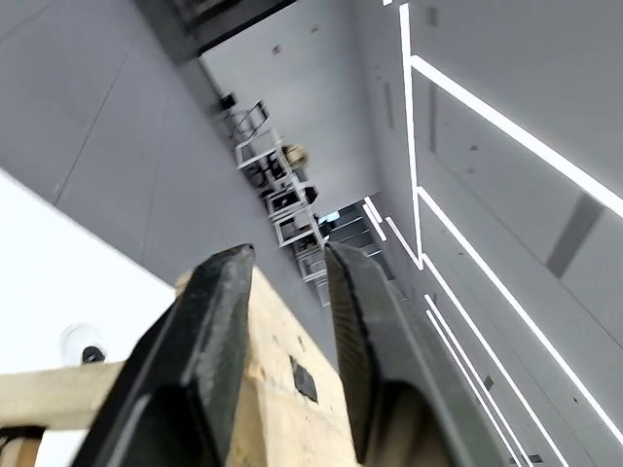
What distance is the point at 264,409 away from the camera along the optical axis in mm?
82

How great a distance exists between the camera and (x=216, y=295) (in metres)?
0.065

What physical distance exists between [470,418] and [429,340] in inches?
0.56

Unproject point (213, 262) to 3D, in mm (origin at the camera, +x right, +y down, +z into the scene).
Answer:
(-25, 5, 77)

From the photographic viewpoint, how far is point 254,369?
8.8cm

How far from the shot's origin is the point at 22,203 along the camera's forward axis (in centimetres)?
29.7

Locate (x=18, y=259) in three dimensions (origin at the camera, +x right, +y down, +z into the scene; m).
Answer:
(-0.267, 0.014, 0.270)

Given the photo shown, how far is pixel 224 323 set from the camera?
6.2 centimetres

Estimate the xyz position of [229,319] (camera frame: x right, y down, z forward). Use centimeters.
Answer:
(-1.7, 1.6, 6.3)

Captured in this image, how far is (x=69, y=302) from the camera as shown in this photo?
0.985 feet

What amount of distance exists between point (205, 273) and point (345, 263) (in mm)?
34

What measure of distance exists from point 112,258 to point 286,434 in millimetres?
378

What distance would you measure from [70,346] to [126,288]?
105 mm

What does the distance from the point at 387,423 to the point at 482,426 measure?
0.015 metres

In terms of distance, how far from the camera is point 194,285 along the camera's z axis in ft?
0.223

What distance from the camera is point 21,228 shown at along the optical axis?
0.286 m

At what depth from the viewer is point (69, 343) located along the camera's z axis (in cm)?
28.1
